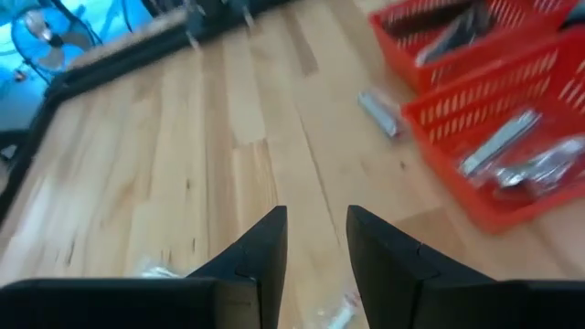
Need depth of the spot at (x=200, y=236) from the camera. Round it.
12 inches
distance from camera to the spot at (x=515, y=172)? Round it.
9 inches
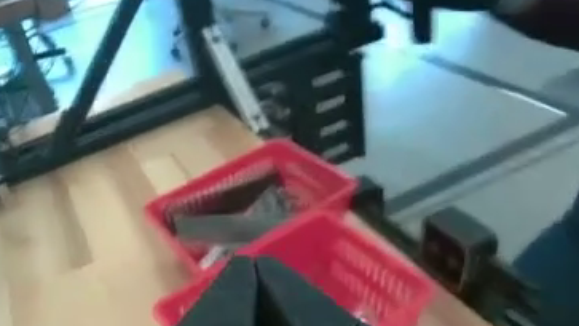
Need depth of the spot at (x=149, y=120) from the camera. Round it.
27 inches
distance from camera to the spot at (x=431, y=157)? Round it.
78 inches
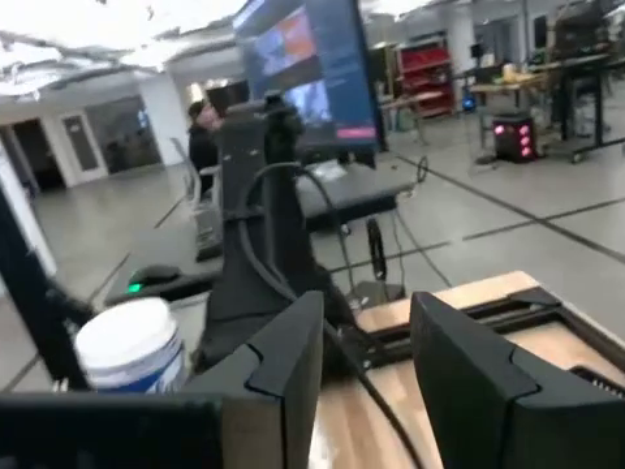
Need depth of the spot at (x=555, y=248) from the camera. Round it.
106 inches
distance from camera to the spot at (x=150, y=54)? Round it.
190 inches
